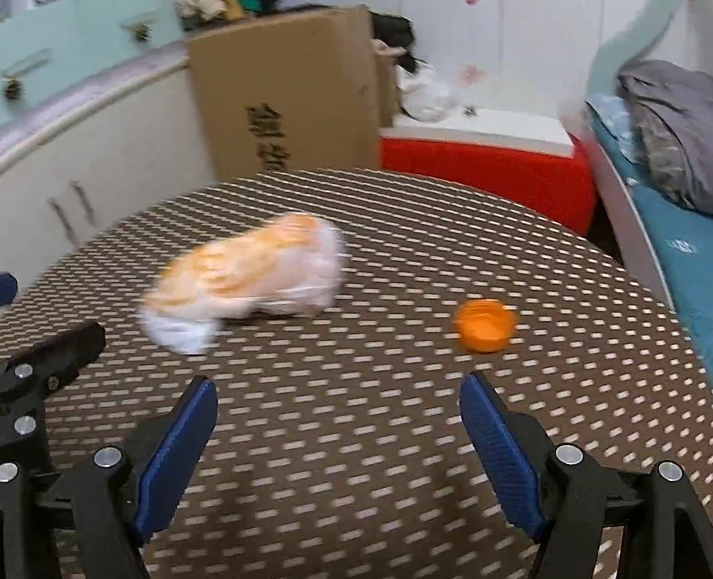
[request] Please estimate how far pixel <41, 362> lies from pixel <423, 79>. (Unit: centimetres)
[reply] 139.9
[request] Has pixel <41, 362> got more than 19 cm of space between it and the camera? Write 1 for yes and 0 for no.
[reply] 0
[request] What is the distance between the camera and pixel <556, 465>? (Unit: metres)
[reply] 0.070
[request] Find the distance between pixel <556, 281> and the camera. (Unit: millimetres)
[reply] 233
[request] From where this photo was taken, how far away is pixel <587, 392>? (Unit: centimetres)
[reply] 17.2
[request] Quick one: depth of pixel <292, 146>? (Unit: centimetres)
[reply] 99.4
